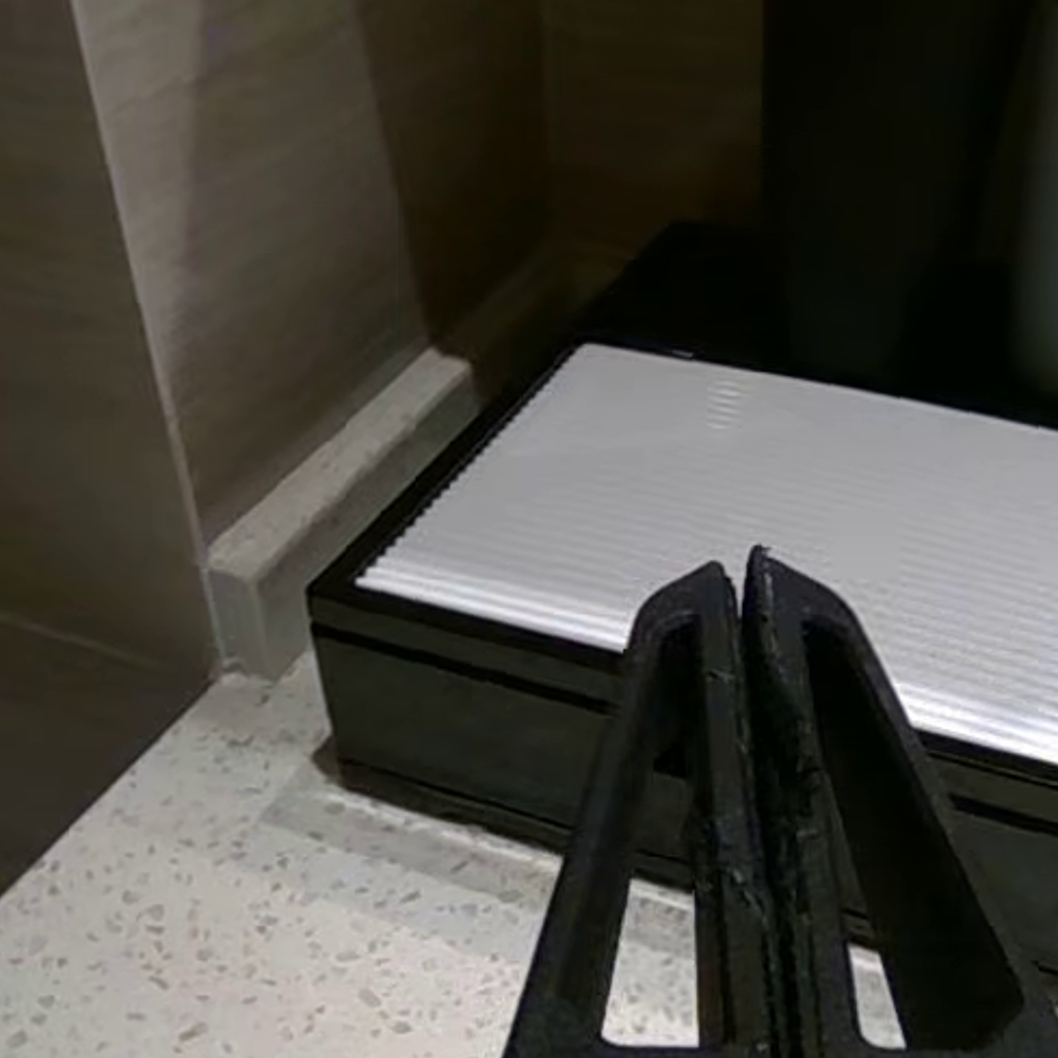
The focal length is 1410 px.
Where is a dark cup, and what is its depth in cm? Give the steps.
Pixel: (896, 20)
Edges: (762, 161), (991, 164)
Span in pixels = √((991 - 762)² + (164 - 161)²) = 229 px
True span ≈ 6.8 cm
Depth = focal length · true span / span in pixels = 1410 · 6.8 / 229 = 41.9 cm
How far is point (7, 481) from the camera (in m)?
0.416
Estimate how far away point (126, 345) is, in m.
0.365
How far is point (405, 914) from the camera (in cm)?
35.7
